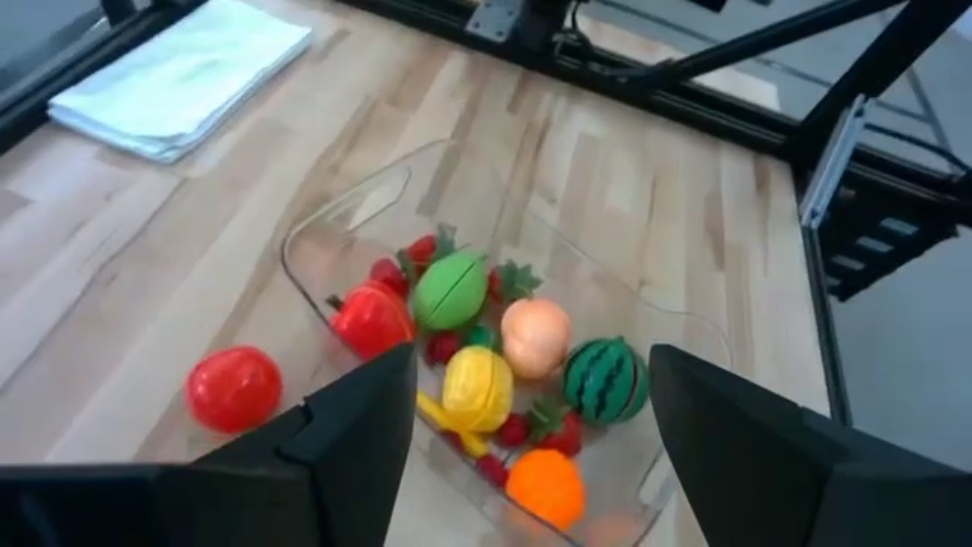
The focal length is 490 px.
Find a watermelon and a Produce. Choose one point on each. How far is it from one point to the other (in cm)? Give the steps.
Watermelon: pixel (605, 380), depth: about 33.3 cm
Produce: pixel (501, 380), depth: about 33.3 cm
Difference across the image: about 7.0 cm
Depth difference = 33.3 - 33.3 = 0.0 cm
Distance = sqrt(difference across the image^2 + depth difference^2) = sqrt(7.0^2 + 0.0^2) = 7.0 cm
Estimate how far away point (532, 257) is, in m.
0.450
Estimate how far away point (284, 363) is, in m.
0.349
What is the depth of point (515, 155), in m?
0.521
